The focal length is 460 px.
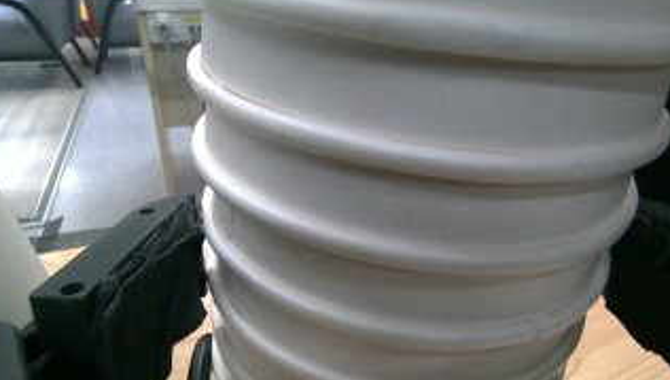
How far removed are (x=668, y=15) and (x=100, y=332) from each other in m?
0.08

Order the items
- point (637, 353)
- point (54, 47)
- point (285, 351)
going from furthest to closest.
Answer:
point (54, 47) > point (637, 353) > point (285, 351)

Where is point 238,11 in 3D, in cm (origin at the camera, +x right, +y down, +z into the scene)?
(-1.1, -2.0, 5.3)

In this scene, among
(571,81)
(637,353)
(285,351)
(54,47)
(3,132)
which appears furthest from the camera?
(54,47)

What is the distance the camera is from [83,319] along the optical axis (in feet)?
0.20

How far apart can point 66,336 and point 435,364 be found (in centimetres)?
5.1

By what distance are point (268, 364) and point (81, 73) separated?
11.707ft

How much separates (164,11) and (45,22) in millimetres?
1897

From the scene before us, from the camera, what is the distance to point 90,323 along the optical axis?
0.06 metres

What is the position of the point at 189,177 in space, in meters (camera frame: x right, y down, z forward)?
(-0.554, -0.047, 1.798)

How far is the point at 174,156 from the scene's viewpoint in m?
1.80

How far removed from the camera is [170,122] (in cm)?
149.1

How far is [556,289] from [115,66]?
3714 mm

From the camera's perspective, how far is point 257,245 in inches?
2.54

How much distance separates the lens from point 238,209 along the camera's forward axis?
0.06m

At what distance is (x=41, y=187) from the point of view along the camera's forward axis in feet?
5.92

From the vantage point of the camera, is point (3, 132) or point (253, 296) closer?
point (253, 296)

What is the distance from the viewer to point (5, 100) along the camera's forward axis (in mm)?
2636

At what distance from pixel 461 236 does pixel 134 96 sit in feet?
9.88

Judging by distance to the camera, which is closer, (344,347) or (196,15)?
(344,347)

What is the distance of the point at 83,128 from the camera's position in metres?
2.33

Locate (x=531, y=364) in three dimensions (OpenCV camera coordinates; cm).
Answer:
(3.0, 2.6, 6.7)

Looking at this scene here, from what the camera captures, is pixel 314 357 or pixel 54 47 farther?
pixel 54 47
